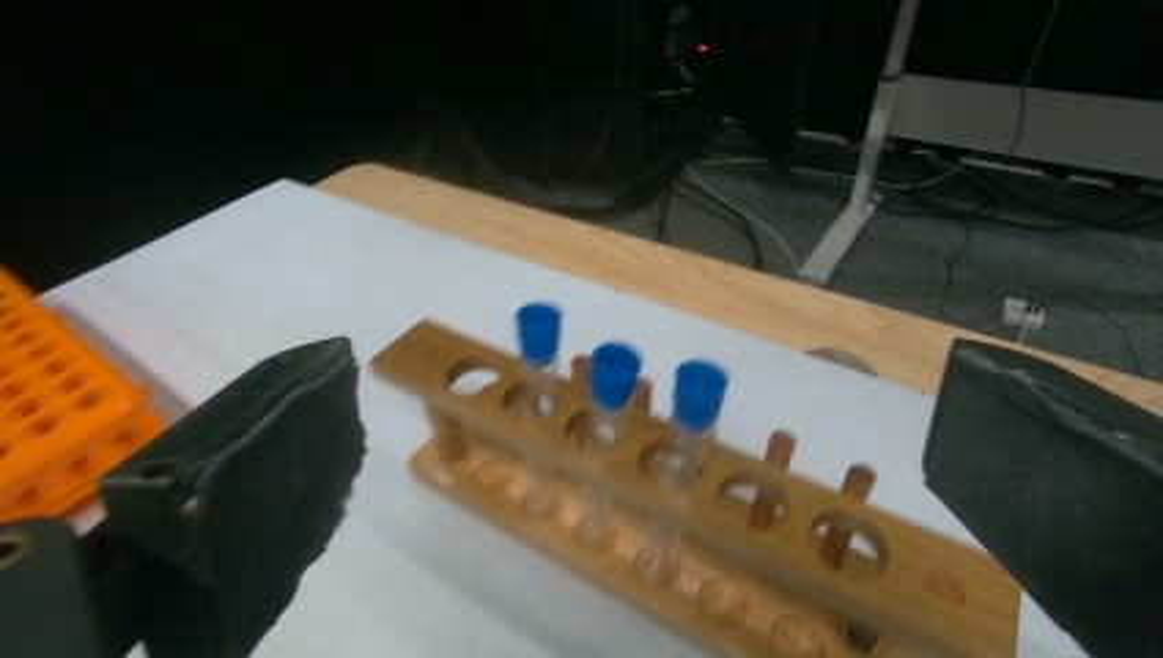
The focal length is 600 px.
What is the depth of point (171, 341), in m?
0.41
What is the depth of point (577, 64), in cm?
147.1
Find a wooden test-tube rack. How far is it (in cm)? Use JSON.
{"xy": [810, 577], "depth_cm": 17.6}
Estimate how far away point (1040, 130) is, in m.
1.32
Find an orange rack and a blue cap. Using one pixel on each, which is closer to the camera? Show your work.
Orange rack: at (78, 418), depth ≈ 29.3 cm
Blue cap: at (615, 363), depth ≈ 19.0 cm
Depths: 19.0 < 29.3
Closer to the camera: blue cap
